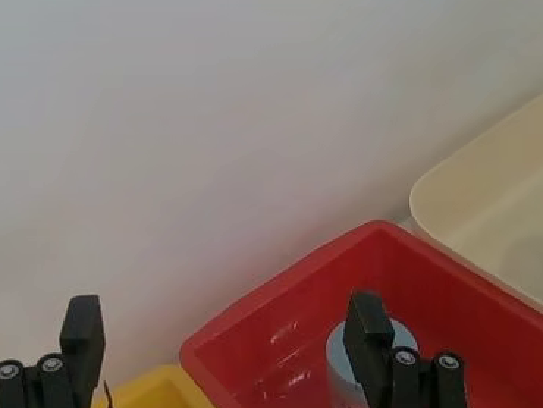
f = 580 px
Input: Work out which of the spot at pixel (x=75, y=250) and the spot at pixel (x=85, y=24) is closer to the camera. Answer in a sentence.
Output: For the spot at pixel (x=75, y=250) versus the spot at pixel (x=85, y=24), closer to the camera is the spot at pixel (x=85, y=24).
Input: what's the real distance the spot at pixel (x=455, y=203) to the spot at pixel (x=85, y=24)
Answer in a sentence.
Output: A string stretched from the spot at pixel (x=455, y=203) to the spot at pixel (x=85, y=24) would measure 32 cm.
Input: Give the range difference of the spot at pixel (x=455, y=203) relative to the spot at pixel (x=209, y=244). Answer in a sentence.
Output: Compared with the spot at pixel (x=209, y=244), the spot at pixel (x=455, y=203) is farther from the lens by 9 cm.
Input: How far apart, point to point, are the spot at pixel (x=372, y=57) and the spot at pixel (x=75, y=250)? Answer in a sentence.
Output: Between the spot at pixel (x=372, y=57) and the spot at pixel (x=75, y=250), the distance is 24 cm.
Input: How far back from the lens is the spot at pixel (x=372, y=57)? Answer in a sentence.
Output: The spot at pixel (x=372, y=57) is at a depth of 42 cm.
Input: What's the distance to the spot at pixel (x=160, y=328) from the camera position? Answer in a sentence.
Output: The distance from the camera to the spot at pixel (x=160, y=328) is 39 cm.
